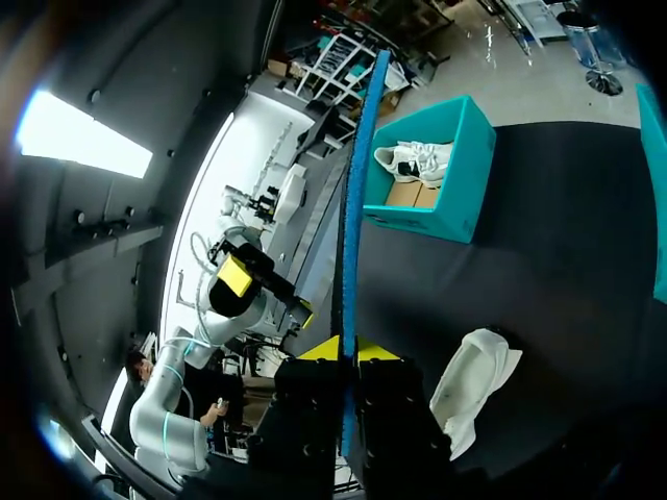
From the camera's viewpoint, the closer of the point at (423, 320) and the point at (252, 174) is the point at (423, 320).
From the camera's viewpoint, the farther of the point at (424, 334) and the point at (288, 321) is the point at (288, 321).
The point at (221, 236) has a depth from the camera of 0.3 meters.
Seen from the camera, the point at (227, 117) lies at a depth of 3.4 meters.
The image puts the point at (266, 156) at a depth of 4.0 meters.
